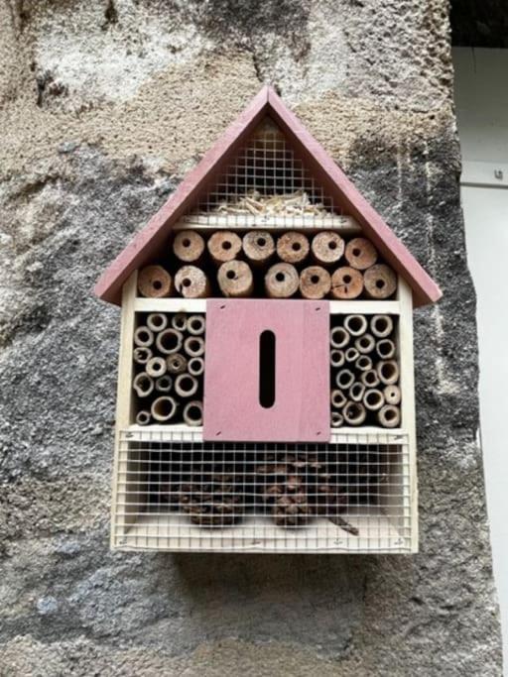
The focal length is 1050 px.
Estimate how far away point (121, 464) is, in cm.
78.8
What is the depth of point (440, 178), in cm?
97.4
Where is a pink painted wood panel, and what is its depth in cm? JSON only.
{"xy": [289, 371], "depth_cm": 78.7}
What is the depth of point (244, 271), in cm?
79.9
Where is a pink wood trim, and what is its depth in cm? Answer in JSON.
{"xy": [355, 203], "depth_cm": 79.0}
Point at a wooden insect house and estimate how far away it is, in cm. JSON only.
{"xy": [266, 357], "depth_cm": 85.4}
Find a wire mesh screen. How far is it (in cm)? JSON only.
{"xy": [262, 496], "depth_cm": 80.8}
